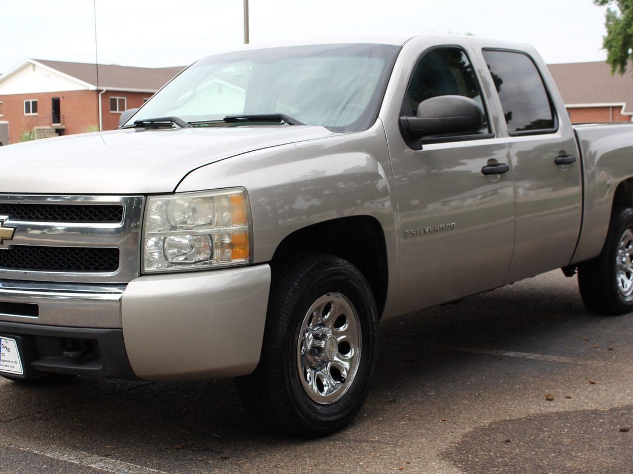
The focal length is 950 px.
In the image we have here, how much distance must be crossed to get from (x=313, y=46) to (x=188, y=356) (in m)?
2.44

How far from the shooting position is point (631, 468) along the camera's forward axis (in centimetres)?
405

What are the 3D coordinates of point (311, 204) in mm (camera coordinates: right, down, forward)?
(-21, -148, 4301)

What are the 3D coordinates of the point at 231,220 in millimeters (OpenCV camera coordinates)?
(-353, -67, 3946)

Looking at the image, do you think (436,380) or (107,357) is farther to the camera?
(436,380)

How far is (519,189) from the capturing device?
579cm

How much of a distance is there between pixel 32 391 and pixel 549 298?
4.77 meters

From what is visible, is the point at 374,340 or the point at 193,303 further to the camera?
the point at 374,340

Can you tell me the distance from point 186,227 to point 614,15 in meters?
48.6

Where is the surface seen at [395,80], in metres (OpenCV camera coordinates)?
(0.43, -0.85, 5.14)

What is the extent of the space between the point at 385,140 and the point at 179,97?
1607 millimetres

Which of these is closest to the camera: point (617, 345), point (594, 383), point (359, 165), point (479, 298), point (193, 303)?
point (193, 303)

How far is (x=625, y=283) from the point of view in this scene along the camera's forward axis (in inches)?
296

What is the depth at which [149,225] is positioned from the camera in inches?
153

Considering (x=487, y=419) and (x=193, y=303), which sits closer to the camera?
(x=193, y=303)

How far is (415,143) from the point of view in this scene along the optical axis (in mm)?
5047

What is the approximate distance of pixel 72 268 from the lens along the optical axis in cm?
401

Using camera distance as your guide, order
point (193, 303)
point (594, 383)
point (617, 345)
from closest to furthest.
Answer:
point (193, 303)
point (594, 383)
point (617, 345)

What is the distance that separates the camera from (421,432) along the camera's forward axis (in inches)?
180

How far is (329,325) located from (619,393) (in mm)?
1824

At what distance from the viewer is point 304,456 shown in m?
4.22

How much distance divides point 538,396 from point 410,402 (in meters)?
0.71

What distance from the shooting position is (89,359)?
4.02 metres
